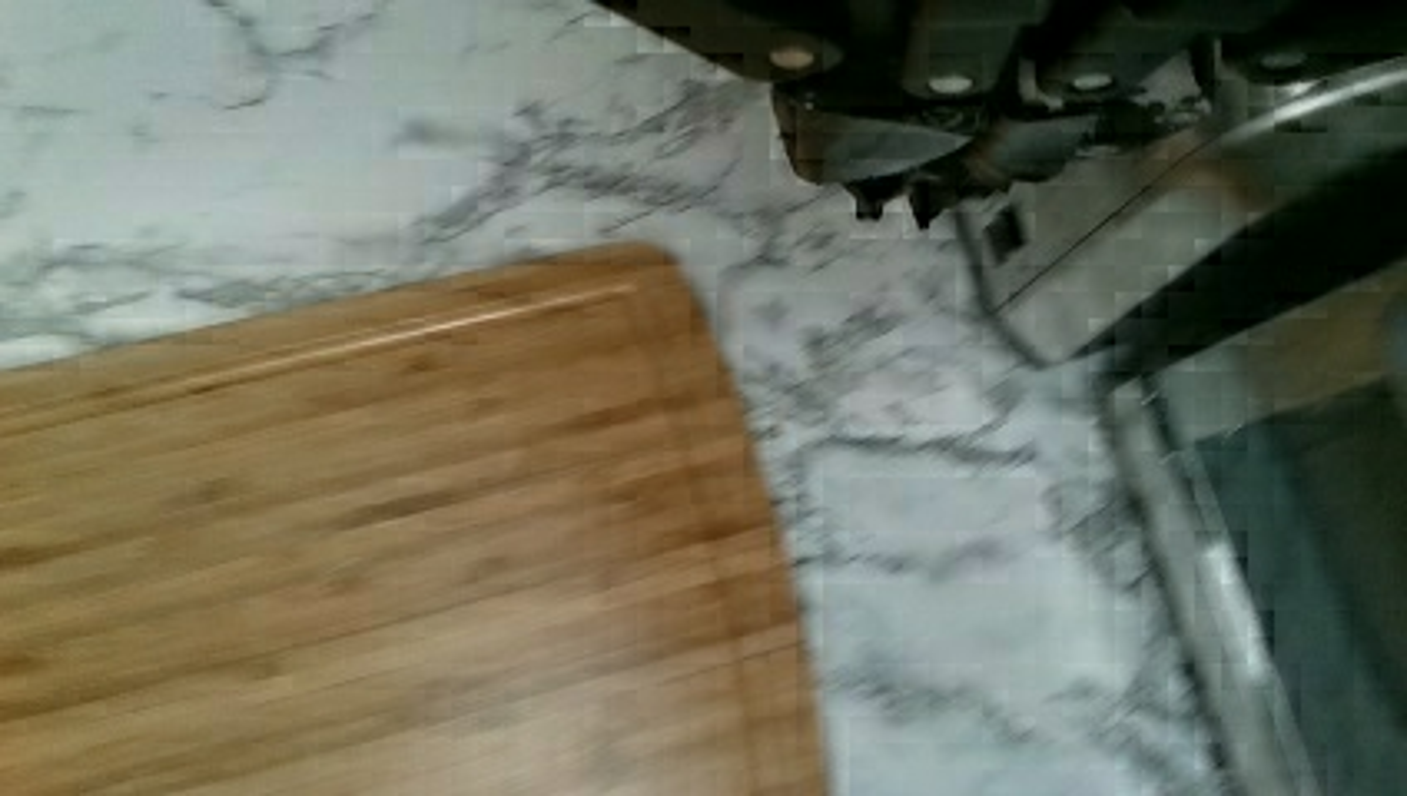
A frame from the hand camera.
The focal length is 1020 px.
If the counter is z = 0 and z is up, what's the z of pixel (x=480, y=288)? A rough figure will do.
Measured up from the counter, pixel (x=480, y=288) is at 19 millimetres.
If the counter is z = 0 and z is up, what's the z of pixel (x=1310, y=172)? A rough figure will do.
Pixel (x=1310, y=172) is 167 millimetres above the counter.
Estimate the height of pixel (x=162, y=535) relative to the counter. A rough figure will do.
Measured up from the counter, pixel (x=162, y=535) is at 19 millimetres.
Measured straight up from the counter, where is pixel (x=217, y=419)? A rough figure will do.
Pixel (x=217, y=419) is 19 millimetres above the counter.
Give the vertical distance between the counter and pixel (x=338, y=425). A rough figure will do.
Pixel (x=338, y=425) is 19 millimetres above the counter.
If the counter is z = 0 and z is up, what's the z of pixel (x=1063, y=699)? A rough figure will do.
Measured up from the counter, pixel (x=1063, y=699) is at 0 millimetres.
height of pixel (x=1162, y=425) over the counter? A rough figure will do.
Pixel (x=1162, y=425) is 63 millimetres above the counter.
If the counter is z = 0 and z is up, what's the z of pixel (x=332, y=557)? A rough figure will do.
Relative to the counter, the height of pixel (x=332, y=557) is 19 millimetres.
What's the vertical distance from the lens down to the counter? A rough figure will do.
The lens's height over the counter is 404 millimetres.
